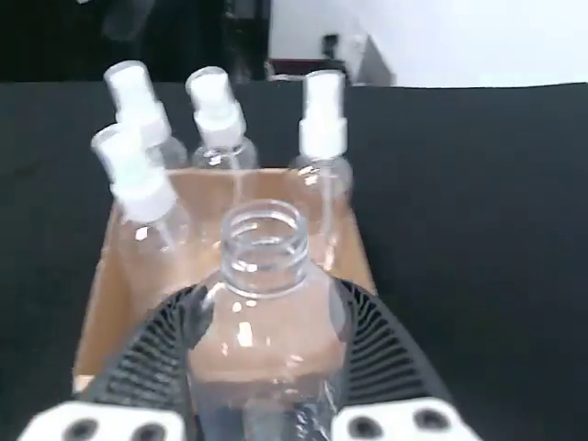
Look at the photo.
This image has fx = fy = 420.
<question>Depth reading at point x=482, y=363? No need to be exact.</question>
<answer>Measured from the camera, point x=482, y=363 is 257 millimetres away.</answer>
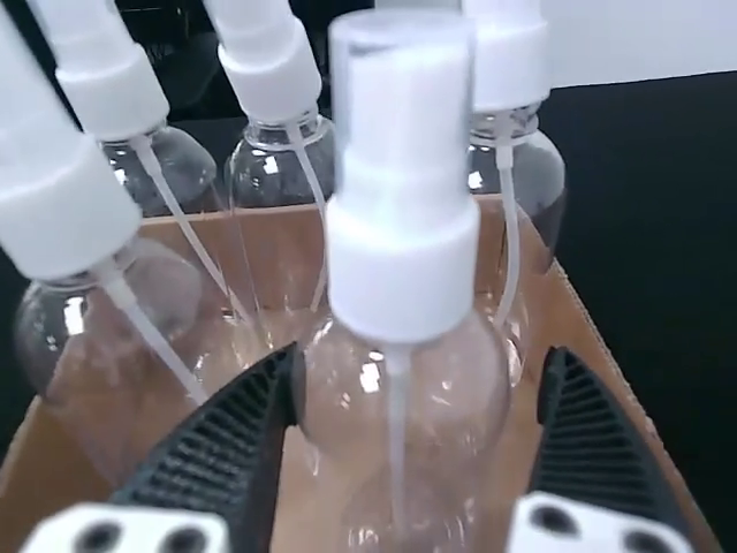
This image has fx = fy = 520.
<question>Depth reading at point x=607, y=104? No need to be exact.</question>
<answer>Measured from the camera, point x=607, y=104 is 327 millimetres away.</answer>
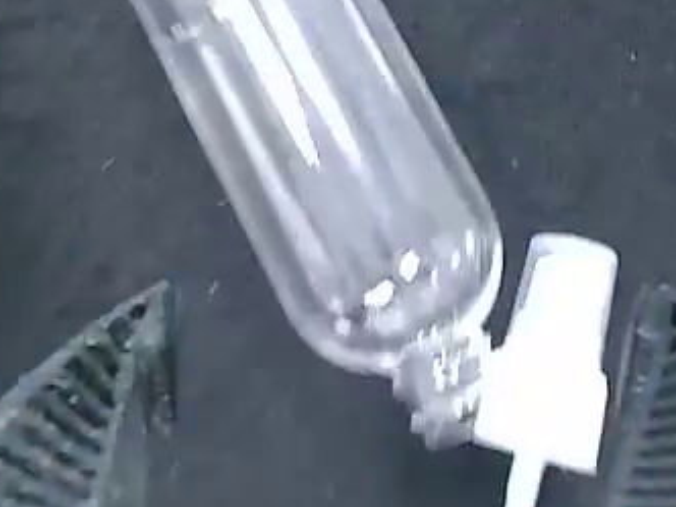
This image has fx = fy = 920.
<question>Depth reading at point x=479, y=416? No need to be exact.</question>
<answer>Measured from the camera, point x=479, y=416 is 180 millimetres away.</answer>
